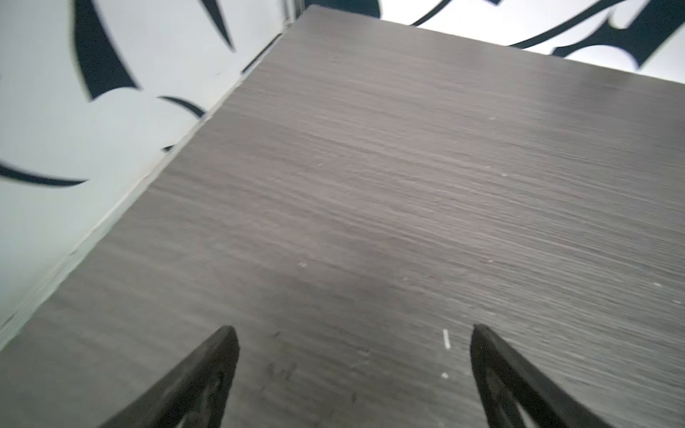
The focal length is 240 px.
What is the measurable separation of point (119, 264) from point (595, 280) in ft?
1.09

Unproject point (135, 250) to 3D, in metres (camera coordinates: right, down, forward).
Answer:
(-0.152, 0.030, 0.168)

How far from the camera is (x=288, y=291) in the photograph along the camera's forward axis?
0.16 m

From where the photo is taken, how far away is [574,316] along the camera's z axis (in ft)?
0.52

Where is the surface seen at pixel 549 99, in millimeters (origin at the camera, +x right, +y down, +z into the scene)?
(235, -116, 284)

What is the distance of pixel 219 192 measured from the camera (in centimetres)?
19.6

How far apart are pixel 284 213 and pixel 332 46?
0.25m

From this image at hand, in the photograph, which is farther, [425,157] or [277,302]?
[425,157]

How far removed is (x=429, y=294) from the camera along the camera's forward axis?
16.1 centimetres

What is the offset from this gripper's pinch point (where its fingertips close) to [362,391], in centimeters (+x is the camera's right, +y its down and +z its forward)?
(0.7, 4.6, 3.8)

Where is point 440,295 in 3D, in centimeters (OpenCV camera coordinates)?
(5.9, 5.7, 16.1)

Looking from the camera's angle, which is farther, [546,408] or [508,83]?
[508,83]

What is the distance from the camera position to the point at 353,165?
0.712 feet

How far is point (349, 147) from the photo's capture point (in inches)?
8.98

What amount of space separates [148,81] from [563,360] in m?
0.40

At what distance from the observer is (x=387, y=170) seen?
215mm

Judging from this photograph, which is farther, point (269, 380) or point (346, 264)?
point (346, 264)

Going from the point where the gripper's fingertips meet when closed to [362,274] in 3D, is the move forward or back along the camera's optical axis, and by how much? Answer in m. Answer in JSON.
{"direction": "forward", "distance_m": 0.072}

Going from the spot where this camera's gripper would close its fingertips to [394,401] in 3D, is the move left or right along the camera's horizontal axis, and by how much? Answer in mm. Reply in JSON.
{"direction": "right", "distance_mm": 24}

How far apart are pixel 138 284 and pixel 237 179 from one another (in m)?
0.09

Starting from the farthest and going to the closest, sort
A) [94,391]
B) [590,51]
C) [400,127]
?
[590,51], [400,127], [94,391]

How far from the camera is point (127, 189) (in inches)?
9.74

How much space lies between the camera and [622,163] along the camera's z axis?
9.21 inches

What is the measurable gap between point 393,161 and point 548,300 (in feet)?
0.49

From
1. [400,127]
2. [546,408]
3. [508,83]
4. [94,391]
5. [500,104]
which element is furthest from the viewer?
[508,83]

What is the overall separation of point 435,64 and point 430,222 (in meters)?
0.23

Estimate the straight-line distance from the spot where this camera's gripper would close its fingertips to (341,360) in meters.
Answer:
0.06
